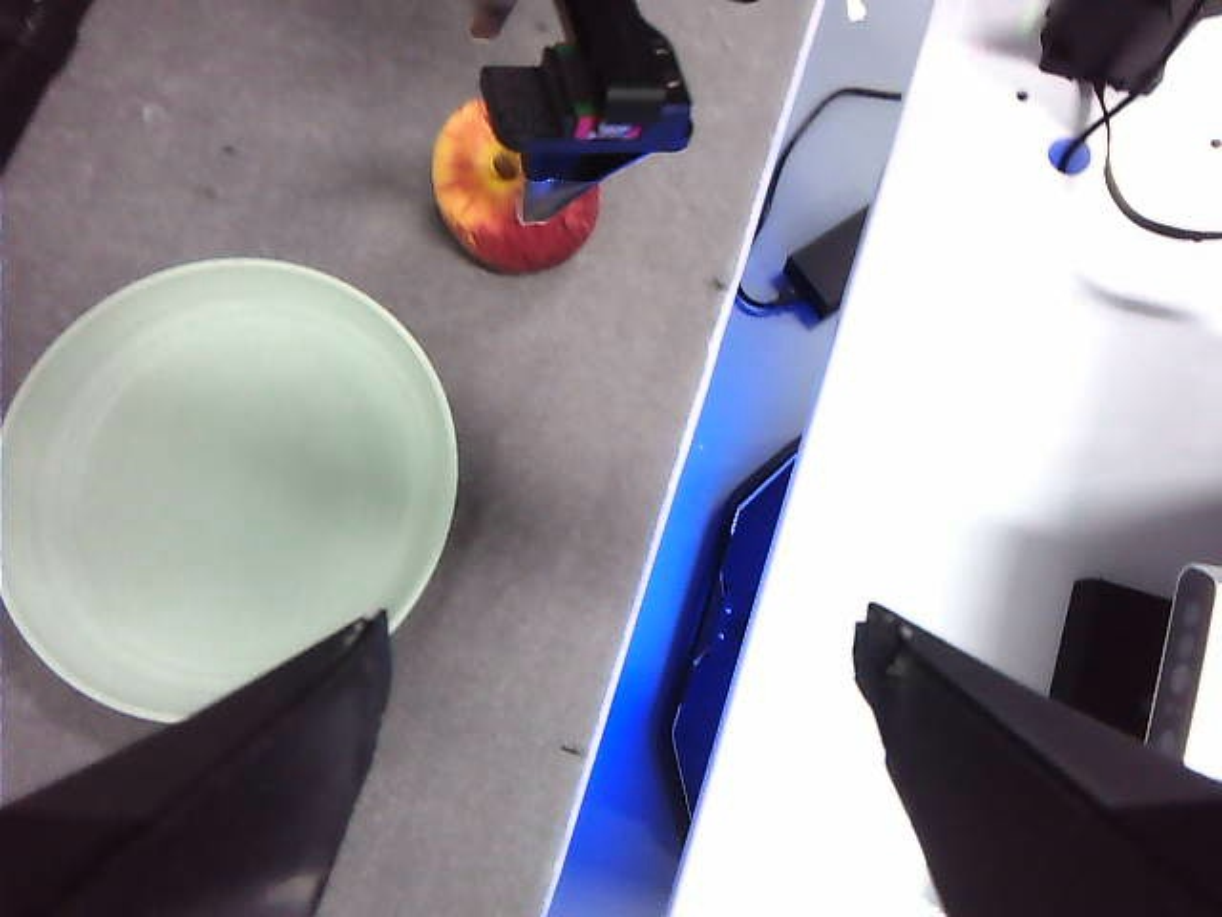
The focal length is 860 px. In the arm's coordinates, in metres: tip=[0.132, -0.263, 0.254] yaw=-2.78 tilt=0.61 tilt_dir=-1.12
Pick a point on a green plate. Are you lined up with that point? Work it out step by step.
Green plate: pixel (231, 453)
Where the gripper would land, going straight down: (663, 665)
Offset right in the image: about -0.190 m
Offset up in the image: about 0.094 m
Image right, in the arm's axes = (cos(yaw), sin(yaw)) = (cos(-2.78), sin(-2.78)) = (-0.935, -0.354)
Image up, in the arm's axes = (-sin(yaw), cos(yaw)) = (0.354, -0.935)
Move = offset right * image right + offset up * image up = -0.190 * (-0.935, -0.354) + 0.094 * (0.354, -0.935) = (0.211, -0.021) m
Goal = tip + move = (0.132, -0.263) + (0.211, -0.021) = (0.343, -0.284) m
Distance to move = sqrt(0.211^2 + (-0.021)^2) = 0.212 m
Lined up (within 0.02 m)? 0.212 >= 0.02, so no
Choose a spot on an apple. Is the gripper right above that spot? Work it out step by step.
Apple: pixel (478, 170)
Where the gripper would land, going straight down: (663, 665)
Offset right in the image: about -0.069 m
Offset up in the image: about 0.195 m
Image right, in the arm's axes = (cos(yaw), sin(yaw)) = (cos(-2.78), sin(-2.78)) = (-0.935, -0.354)
Image up, in the arm's axes = (-sin(yaw), cos(yaw)) = (0.354, -0.935)
Move = offset right * image right + offset up * image up = -0.069 * (-0.935, -0.354) + 0.195 * (0.354, -0.935) = (0.134, -0.158) m
Goal = tip + move = (0.132, -0.263) + (0.134, -0.158) = (0.266, -0.421) m
Distance to move = sqrt(0.134^2 + (-0.158)^2) = 0.207 m
Lined up (within 0.02 m)? 0.207 >= 0.02, so no
